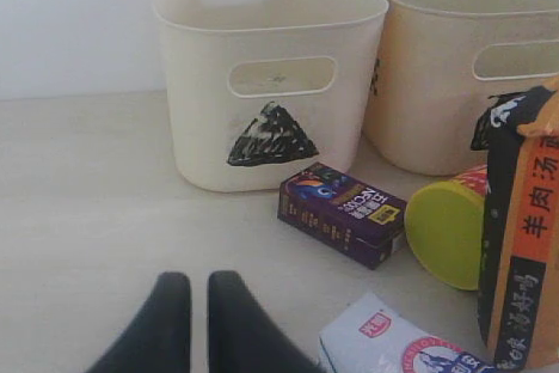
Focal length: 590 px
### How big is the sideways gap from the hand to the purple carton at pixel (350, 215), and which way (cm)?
Approximately 10.0 centimeters right.

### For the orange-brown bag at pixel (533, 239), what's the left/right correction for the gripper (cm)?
14.9 centimeters right to line up with the orange-brown bag at pixel (533, 239).

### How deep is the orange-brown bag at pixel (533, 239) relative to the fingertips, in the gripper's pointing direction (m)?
0.142 meters along the approach axis.

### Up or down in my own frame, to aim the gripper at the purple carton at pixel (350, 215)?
In the end effector's frame, pointing straight at the purple carton at pixel (350, 215) requires the gripper to move down.

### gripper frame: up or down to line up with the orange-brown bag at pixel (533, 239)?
In the gripper frame, the vertical direction toward the orange-brown bag at pixel (533, 239) is down.

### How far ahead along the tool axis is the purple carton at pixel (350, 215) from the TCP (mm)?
263 millimeters ahead.

